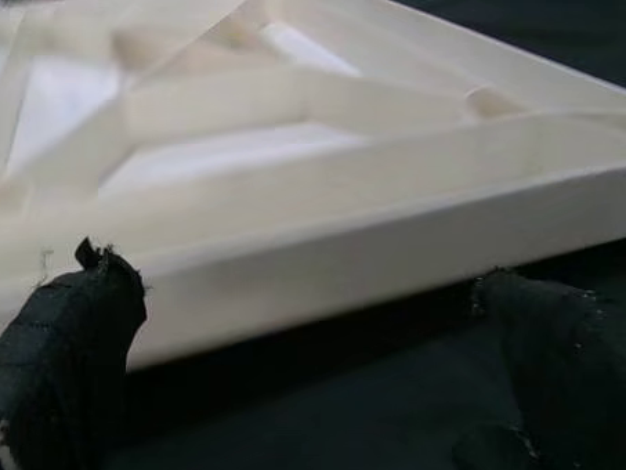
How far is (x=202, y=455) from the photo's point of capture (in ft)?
0.48

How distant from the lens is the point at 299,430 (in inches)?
5.92

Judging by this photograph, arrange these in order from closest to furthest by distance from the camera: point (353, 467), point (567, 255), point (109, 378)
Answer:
point (109, 378)
point (353, 467)
point (567, 255)

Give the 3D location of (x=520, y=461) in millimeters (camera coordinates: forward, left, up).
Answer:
(91, -32, -35)

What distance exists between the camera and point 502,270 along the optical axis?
4.18 inches

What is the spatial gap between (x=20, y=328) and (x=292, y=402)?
9.7 centimetres

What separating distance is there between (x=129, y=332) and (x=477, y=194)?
100mm

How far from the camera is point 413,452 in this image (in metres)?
0.14

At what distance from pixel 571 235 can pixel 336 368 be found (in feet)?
0.26

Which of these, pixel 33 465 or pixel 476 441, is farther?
pixel 476 441

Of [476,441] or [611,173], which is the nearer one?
[476,441]

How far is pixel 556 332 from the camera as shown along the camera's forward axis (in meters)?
0.09

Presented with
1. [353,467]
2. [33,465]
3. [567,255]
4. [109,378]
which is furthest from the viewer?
[567,255]

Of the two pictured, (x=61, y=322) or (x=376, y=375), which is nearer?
(x=61, y=322)

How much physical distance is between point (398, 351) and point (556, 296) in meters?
0.09

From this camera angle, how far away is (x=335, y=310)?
161 mm

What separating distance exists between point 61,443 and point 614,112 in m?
0.20

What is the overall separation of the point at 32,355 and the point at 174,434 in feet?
0.30

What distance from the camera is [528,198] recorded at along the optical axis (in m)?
0.16

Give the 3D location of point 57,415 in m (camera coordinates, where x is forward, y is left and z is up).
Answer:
(0.067, 0.031, -0.022)

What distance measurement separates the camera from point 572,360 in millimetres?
81

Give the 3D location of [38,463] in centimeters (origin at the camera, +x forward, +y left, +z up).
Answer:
(6.3, 3.1, -2.6)

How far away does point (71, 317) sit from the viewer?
75 millimetres
